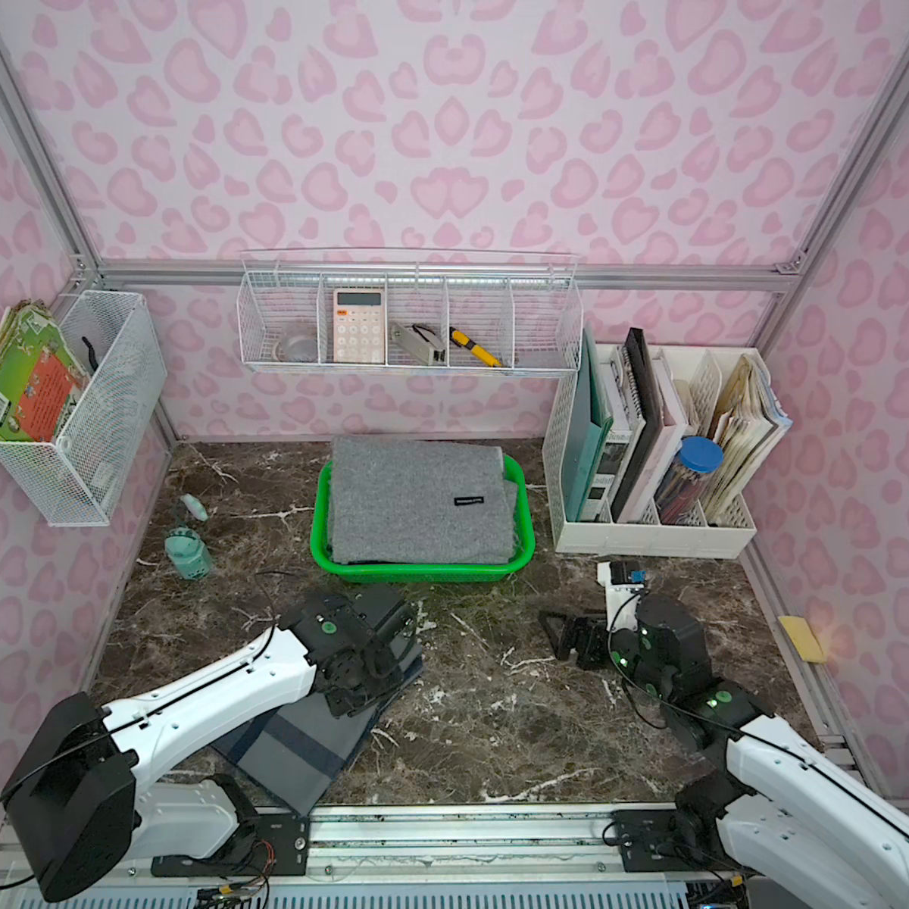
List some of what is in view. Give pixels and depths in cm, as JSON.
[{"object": "plain grey folded scarf", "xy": [392, 499], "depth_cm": 97.5}, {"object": "blue lid pencil jar", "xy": [677, 498], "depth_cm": 97.9}, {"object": "grey stapler", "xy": [429, 346], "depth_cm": 91.1}, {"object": "black book", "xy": [634, 348], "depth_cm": 94.0}, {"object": "stack of magazines", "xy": [751, 424], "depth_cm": 88.8}, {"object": "white desk file organizer", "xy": [645, 448], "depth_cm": 86.6}]
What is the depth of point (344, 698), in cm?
71.7
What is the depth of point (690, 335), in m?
1.088
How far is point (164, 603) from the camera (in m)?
0.993
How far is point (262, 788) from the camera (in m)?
0.785
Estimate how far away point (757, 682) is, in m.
0.885
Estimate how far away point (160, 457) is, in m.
1.245
